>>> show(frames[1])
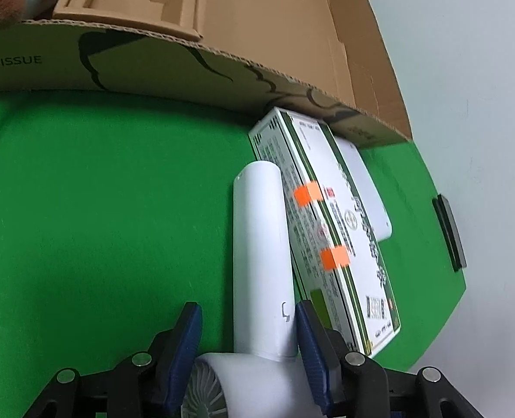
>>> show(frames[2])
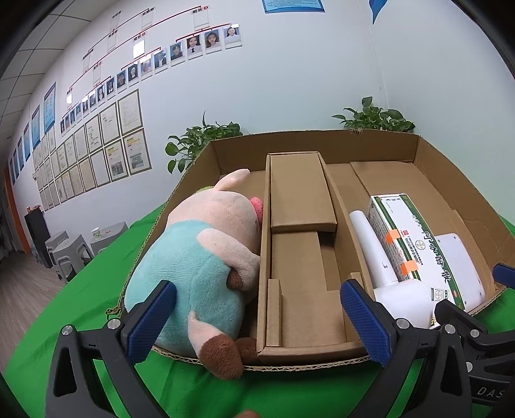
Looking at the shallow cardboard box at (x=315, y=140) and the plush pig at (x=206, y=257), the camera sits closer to the plush pig.
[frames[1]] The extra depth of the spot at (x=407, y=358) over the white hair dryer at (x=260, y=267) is 4.1 inches.
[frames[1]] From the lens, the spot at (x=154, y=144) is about 6.0 inches away.
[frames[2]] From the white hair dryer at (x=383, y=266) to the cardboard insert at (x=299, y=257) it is 3.1 inches.
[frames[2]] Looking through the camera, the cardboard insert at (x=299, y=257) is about 7.0 inches away.
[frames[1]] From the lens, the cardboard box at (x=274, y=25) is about 9.7 inches away.
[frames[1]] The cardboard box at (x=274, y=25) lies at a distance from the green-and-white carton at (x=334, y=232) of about 9.4 inches.
